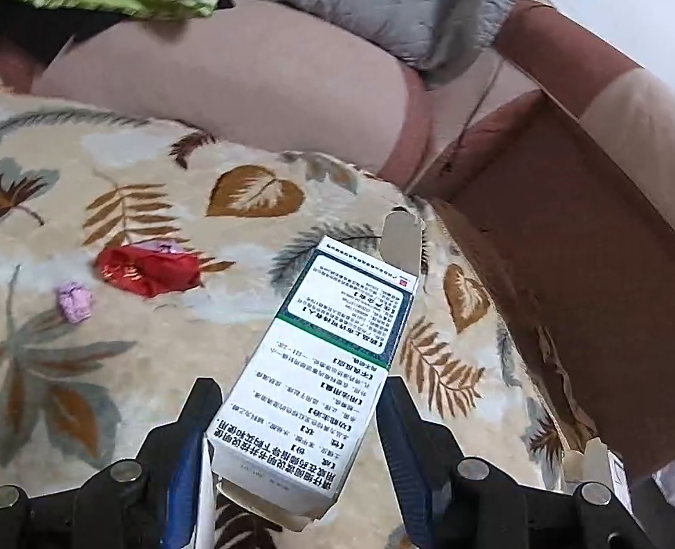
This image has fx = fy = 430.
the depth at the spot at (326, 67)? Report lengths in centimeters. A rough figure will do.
64 cm
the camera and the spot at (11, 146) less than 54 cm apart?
yes
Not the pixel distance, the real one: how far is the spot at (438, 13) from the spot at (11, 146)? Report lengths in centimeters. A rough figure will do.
77 cm
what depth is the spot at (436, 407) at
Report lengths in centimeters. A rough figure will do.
44 cm
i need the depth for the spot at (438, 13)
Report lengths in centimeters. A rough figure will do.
72 cm
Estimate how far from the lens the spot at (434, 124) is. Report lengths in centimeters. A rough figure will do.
83 cm
